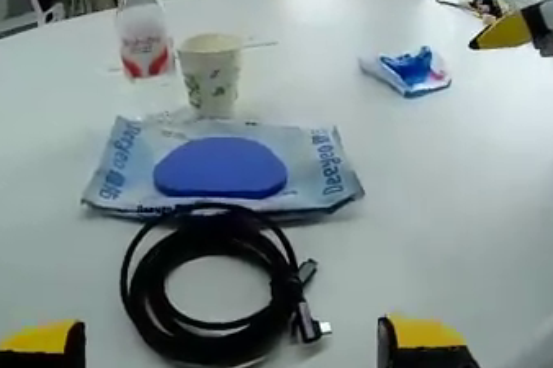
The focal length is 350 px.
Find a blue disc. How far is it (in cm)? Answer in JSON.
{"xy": [233, 167], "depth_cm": 28.8}
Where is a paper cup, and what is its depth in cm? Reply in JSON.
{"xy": [211, 56], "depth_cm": 32.2}
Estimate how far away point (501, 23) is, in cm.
18.9
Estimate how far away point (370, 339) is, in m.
0.175
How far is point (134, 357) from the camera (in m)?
0.174
